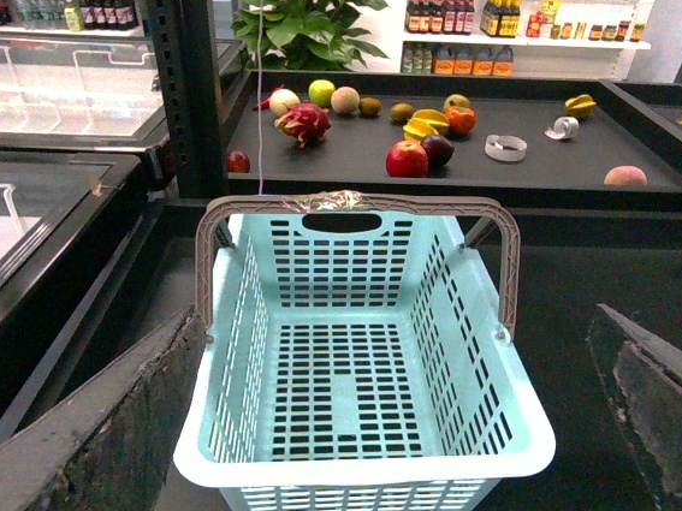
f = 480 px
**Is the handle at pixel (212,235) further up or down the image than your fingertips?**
Up

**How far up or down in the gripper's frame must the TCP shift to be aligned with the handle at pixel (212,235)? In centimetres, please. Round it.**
Down: 15 cm

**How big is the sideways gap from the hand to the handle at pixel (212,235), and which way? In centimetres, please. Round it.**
Left: 13 cm

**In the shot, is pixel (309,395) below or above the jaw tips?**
Below

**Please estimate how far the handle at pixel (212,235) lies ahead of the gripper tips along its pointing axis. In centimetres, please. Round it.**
29 cm

